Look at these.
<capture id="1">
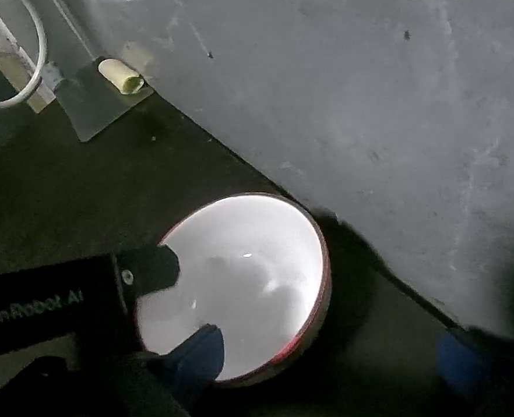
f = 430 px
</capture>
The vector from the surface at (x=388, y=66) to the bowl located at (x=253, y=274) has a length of 0.119 meters.
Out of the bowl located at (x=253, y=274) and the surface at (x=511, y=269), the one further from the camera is the bowl located at (x=253, y=274).
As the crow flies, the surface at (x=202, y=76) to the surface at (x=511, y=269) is 0.186 meters.
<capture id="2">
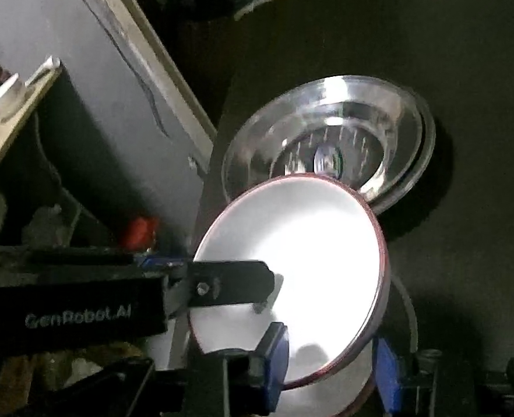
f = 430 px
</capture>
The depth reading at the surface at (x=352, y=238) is 0.170 meters.
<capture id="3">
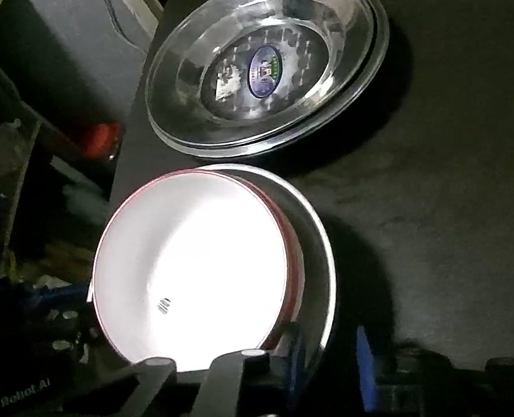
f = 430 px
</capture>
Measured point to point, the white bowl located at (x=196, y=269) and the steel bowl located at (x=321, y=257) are 0.051 meters apart.
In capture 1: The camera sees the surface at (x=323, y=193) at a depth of 0.206 meters.
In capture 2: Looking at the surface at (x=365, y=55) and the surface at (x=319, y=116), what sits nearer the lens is the surface at (x=319, y=116).
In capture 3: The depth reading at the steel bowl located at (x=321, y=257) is 0.158 meters.
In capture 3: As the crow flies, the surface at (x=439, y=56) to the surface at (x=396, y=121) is 0.060 meters.
